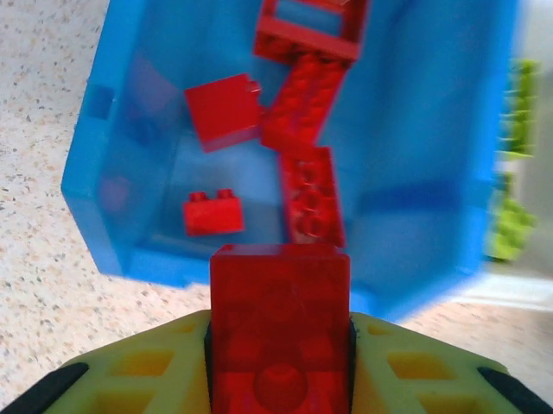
pixel (76,155) depth: 10.8 centimetres
pixel (219,123) camera depth: 19.1 centimetres
camera depth of pixel (338,402): 7.5 centimetres
pixel (282,267) distance to camera: 7.6 centimetres
distance camera to pixel (129,131): 12.9 centimetres
